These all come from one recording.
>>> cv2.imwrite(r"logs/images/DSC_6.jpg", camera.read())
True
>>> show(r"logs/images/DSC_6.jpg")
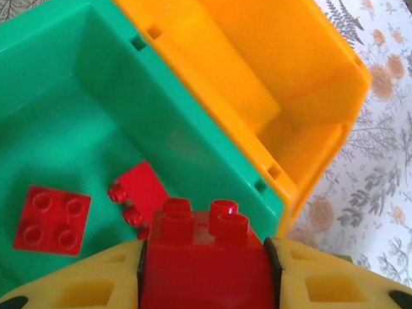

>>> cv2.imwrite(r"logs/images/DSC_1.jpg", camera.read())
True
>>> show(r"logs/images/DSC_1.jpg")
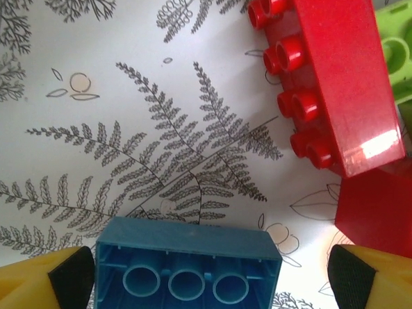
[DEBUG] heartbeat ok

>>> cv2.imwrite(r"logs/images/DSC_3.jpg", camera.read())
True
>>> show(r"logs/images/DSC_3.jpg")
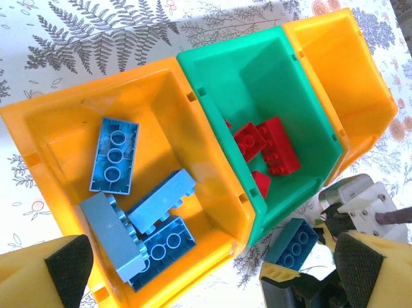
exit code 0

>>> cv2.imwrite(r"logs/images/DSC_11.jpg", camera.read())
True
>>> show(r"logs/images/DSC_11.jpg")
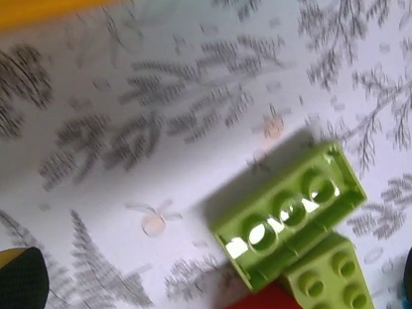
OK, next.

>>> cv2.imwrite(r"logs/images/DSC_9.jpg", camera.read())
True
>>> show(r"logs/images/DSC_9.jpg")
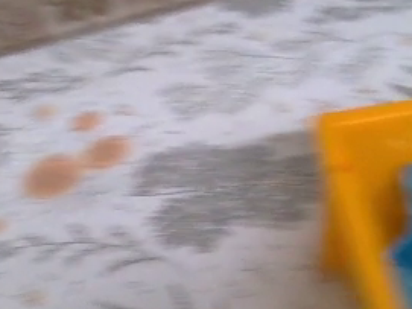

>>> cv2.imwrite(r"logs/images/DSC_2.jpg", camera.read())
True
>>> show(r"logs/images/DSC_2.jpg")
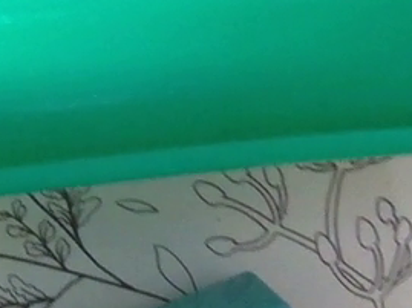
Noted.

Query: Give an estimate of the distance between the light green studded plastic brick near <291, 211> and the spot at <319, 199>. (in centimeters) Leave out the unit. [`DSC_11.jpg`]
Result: 1.3
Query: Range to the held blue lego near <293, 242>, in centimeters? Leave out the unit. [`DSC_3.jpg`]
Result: 27.8
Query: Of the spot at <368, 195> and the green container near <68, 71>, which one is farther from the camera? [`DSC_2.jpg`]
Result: spot at <368, 195>
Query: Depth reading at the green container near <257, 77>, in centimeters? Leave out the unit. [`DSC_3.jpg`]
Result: 28.4
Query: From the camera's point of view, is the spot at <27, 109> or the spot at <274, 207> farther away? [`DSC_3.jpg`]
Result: spot at <274, 207>
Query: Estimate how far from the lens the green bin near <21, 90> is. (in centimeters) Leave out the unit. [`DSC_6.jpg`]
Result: 16.4
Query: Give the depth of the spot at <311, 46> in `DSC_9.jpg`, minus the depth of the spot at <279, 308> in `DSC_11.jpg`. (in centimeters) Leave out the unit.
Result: 30.1
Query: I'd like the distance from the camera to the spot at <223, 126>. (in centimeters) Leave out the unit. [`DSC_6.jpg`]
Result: 15.8
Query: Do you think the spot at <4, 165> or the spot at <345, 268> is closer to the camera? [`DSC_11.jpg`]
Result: spot at <4, 165>
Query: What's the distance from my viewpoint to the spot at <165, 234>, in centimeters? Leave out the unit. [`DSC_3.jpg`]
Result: 22.1
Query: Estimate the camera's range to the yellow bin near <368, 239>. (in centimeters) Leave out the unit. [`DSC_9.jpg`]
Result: 24.2
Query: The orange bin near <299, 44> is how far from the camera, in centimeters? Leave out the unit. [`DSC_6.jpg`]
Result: 22.9
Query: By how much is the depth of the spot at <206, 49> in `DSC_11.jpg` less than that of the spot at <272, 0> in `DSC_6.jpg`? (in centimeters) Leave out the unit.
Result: 6.5
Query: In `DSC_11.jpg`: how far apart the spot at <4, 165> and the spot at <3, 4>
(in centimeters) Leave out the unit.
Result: 6.0
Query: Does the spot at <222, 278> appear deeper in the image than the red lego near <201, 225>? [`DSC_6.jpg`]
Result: no
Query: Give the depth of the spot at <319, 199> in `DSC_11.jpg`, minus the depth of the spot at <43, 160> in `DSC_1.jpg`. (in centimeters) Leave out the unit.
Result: 6.0
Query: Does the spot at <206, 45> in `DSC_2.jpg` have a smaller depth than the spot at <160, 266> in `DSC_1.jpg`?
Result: yes
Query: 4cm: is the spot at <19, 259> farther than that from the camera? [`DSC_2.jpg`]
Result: yes
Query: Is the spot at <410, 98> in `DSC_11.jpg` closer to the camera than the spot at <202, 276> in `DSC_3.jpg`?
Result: yes
